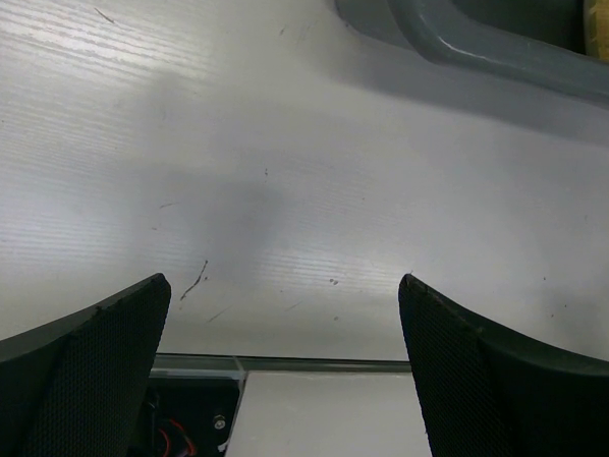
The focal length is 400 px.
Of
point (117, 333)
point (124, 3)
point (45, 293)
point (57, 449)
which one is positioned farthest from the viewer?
point (45, 293)

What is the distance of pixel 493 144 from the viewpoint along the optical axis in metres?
0.375

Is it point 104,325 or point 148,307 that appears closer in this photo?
point 104,325

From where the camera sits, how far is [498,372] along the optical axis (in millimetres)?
74

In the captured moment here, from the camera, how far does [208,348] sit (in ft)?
1.142

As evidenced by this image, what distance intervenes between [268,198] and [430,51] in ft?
0.586

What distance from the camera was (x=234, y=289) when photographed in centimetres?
33.7

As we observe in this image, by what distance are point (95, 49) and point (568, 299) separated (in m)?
0.552

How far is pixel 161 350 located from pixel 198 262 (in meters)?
0.086

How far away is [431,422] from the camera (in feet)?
0.366

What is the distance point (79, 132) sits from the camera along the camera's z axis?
0.861 ft

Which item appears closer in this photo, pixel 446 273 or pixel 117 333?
pixel 117 333

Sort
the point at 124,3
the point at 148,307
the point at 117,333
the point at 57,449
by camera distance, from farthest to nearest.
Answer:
1. the point at 124,3
2. the point at 148,307
3. the point at 117,333
4. the point at 57,449

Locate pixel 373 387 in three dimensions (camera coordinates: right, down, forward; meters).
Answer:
(0.073, 0.169, 0.422)

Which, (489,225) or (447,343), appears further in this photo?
(489,225)

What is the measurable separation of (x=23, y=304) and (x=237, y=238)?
0.536 feet

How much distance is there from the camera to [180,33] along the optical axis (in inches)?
10.35

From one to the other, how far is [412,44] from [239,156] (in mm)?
163

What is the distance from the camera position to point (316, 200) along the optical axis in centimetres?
33.5

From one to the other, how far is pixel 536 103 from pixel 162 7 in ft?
1.085

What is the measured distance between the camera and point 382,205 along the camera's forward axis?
35.7 centimetres

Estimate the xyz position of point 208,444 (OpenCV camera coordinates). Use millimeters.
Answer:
(-92, 206, 375)

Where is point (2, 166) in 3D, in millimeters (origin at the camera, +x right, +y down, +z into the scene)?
(-196, -40, 254)
